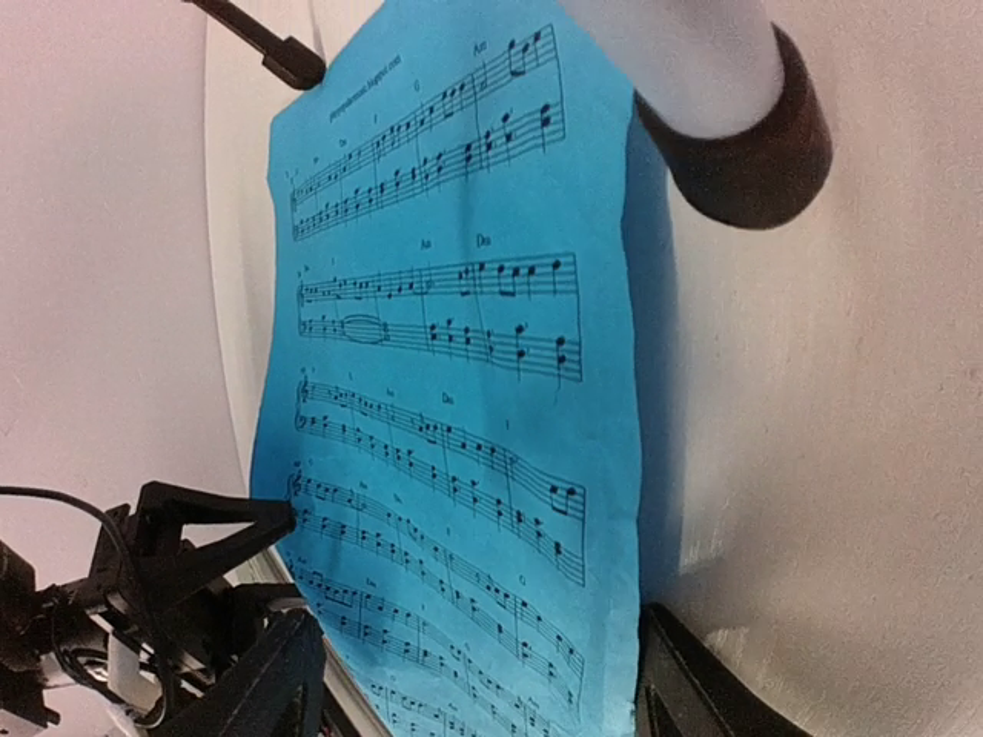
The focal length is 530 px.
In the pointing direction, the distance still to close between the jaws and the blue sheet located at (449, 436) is 6.0 cm.
